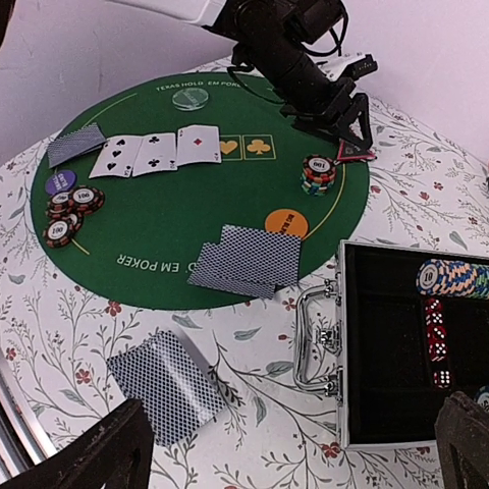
**Question:** Tell me whether the jaws would still fall short of the grey-blue backed playing card at 158,374 once pushed 20 centimetres along their axis. (yes/no)
**Answer:** No

**Question:** How far left or right of the fingertips is the grey-blue backed playing card at 158,374 in centimetres? A rough figure will do. Write numbers in words.
**Answer:** Left eleven centimetres

